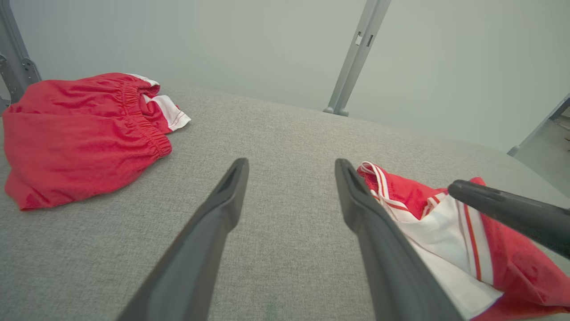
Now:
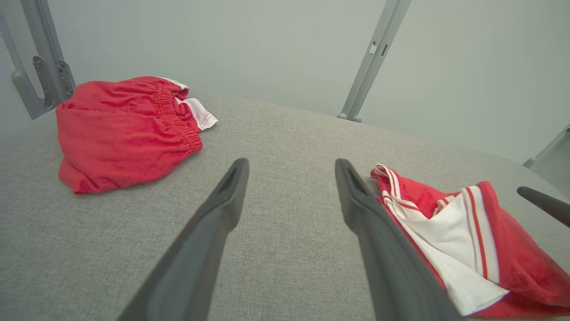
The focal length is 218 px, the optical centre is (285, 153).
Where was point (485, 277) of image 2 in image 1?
[479, 279]
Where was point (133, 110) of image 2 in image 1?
[92, 112]
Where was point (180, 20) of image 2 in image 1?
[153, 12]
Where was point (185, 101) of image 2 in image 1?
[154, 99]
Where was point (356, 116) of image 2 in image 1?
[343, 109]
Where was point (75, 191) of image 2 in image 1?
[21, 208]
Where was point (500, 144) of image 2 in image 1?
[485, 134]
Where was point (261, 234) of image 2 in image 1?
[237, 246]
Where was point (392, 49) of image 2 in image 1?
[379, 40]
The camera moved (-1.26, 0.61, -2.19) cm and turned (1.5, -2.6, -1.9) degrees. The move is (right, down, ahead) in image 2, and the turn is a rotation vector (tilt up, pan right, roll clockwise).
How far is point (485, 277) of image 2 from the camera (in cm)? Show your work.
Same point in image 1: (479, 279)
Lens distortion: too large to triangulate
Estimated depth ≈ 20.6 cm
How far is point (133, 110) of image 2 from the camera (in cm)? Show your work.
Same point in image 1: (92, 112)
Lens distortion: too large to triangulate
Estimated depth ≈ 26.3 cm
